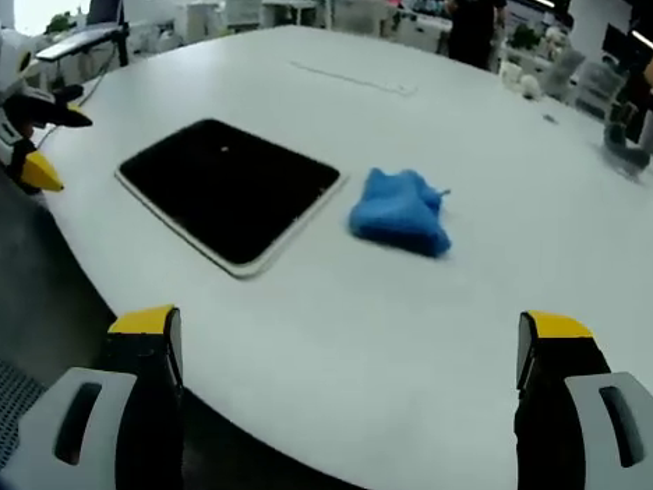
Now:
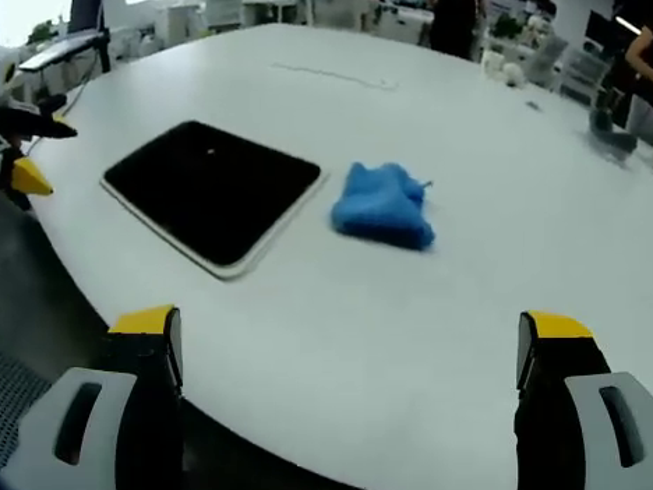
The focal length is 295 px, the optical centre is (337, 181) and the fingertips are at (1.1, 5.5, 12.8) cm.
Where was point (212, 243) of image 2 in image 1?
[228, 241]
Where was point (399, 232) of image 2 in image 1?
[415, 238]
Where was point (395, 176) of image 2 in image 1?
[413, 182]
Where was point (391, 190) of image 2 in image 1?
[409, 196]
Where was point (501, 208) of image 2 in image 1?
[515, 218]
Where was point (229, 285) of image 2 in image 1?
[243, 284]
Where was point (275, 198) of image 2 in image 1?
[292, 199]
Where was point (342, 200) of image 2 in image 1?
[361, 204]
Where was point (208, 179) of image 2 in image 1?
[224, 177]
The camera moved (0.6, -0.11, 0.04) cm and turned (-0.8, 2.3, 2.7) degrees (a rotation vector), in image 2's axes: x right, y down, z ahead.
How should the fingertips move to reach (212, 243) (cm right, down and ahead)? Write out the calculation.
Match in image 1: (228, 241)
Lens distortion: small
Corrected for the turn = (228, 241) rotated by (0.8, -2.3, -2.7) degrees = (218, 243)
Parallax in x = 218 - 212 = 6 px, too small to triangulate
Estimated depth: about 21.9 cm
Right of the camera: about -10.1 cm
Down from the camera: about 5.0 cm
From the fingertips = (right, down, depth) - fingertips = (-10.1, 5.0, 21.9) - (1.1, 5.5, 12.8) = (-11.2, -0.5, 9.1) cm
Would the fingertips close on that exact spot? no
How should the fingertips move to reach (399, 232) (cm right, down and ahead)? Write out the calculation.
Match in image 1: (415, 238)
Lens distortion: small
Corrected for the turn = (415, 238) rotated by (0.8, -2.3, -2.7) degrees = (405, 230)
Parallax in x = 405 - 399 = 6 px, too small to triangulate
Estimated depth: about 23.6 cm
Right of the camera: about 5.1 cm
Down from the camera: about 4.2 cm
From the fingertips = (right, down, depth) - fingertips = (5.1, 4.2, 23.6) - (1.1, 5.5, 12.8) = (4.0, -1.3, 10.8) cm
Would the fingertips close on that exact spot? no
